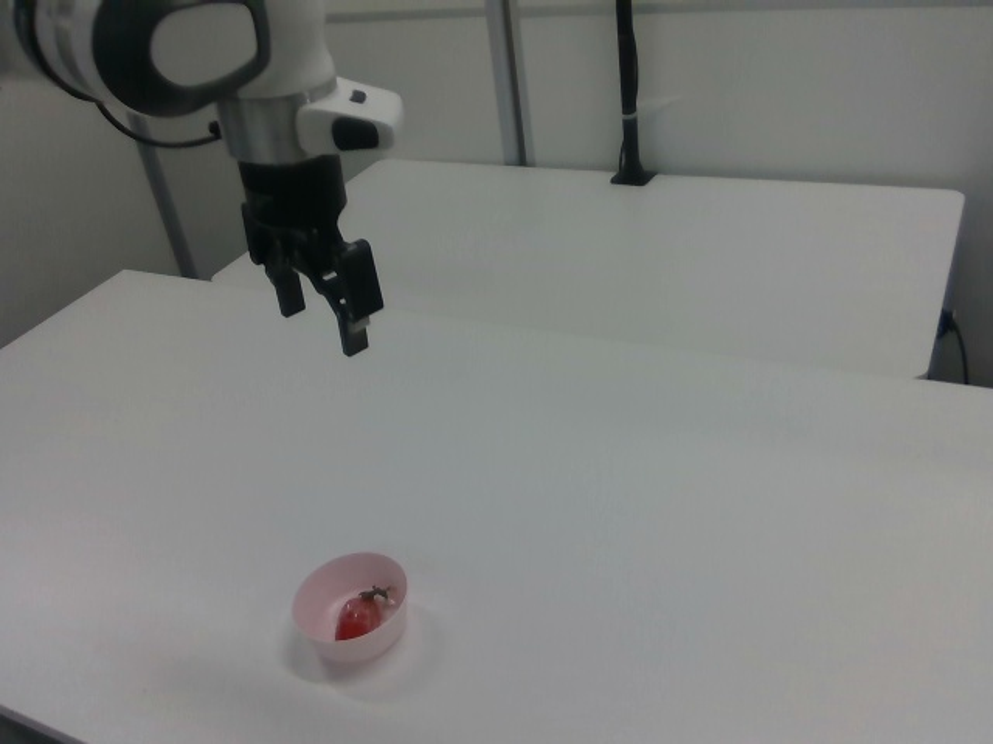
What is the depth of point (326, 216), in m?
0.709
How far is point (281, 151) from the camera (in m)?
0.662
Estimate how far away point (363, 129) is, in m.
0.663
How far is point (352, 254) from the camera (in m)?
0.703
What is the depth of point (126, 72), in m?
0.553
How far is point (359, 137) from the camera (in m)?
0.667
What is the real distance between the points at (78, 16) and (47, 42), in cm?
4.5
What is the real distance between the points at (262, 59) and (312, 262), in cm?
16.9
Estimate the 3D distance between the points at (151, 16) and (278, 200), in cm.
17.2
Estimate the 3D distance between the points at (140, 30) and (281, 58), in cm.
10.7
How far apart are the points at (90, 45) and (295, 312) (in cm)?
31.8
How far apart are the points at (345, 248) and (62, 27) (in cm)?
23.2
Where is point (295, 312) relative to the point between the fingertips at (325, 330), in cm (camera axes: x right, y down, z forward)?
-3.1, -1.7, 2.6
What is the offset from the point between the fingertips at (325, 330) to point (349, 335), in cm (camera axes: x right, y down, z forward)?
2.8, 0.6, -4.6
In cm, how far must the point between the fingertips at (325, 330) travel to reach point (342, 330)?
5.4
